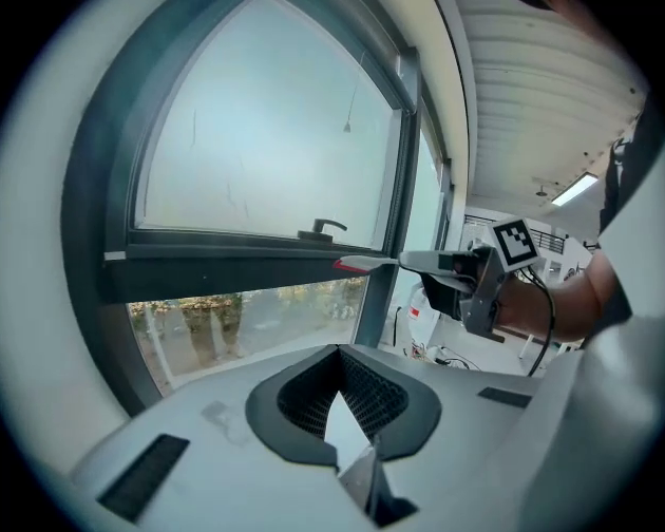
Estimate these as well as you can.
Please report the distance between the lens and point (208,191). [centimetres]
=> 24.2
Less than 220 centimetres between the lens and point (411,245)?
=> yes
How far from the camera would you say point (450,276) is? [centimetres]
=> 17.9
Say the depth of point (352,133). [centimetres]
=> 46.5
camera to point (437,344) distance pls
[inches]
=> 71.0
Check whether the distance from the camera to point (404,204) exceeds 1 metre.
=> no
